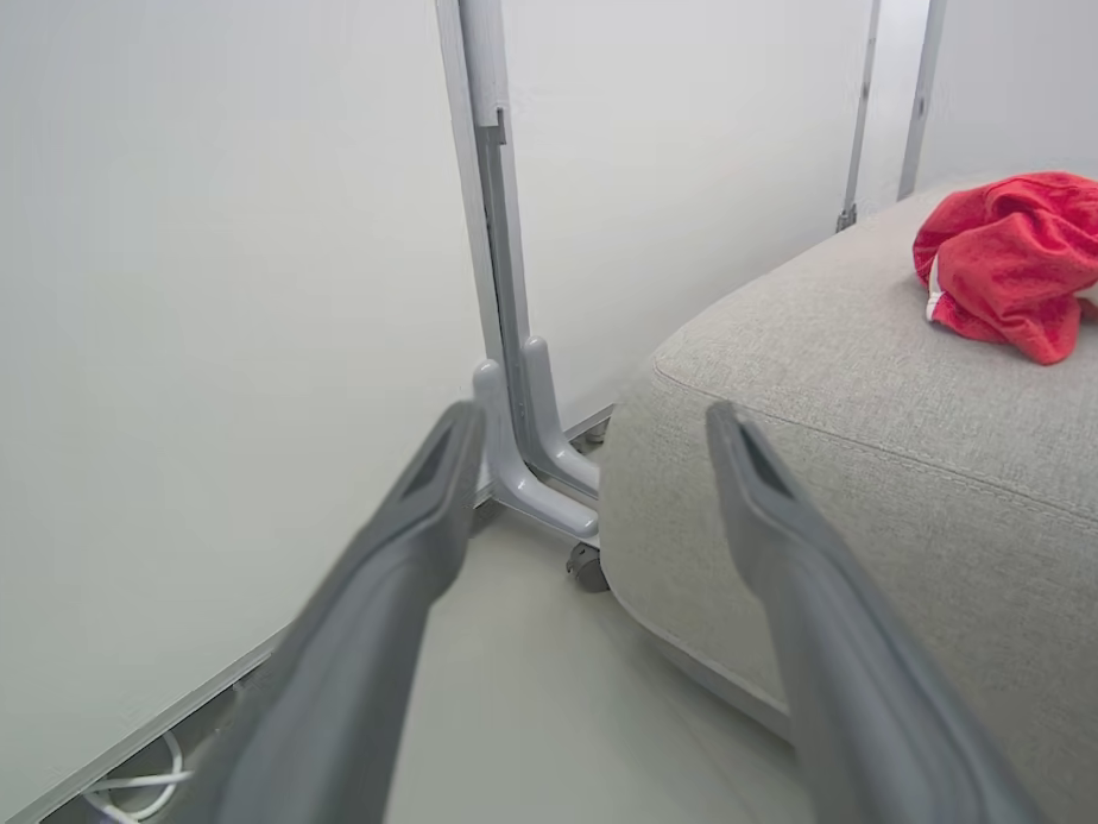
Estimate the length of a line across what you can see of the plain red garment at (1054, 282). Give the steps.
True size ≈ 11.3 cm
Edges: (1025, 175), (1073, 349)
Size in pixels = √((1073 − 1025)² + (349 − 175)²) = 180 px
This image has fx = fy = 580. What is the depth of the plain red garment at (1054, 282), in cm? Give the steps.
Distance from the camera = focal length × true size ÷ size in pixels = 580 × 11.3 ÷ 180 = 36.4 cm
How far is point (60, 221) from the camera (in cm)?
34.7
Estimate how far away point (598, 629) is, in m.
0.622
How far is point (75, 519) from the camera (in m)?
0.392
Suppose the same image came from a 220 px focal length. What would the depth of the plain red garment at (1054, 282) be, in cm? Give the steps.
Distance from the camera = focal length × true size ÷ size in pixels = 220 × 11.3 ÷ 180 = 13.8 cm
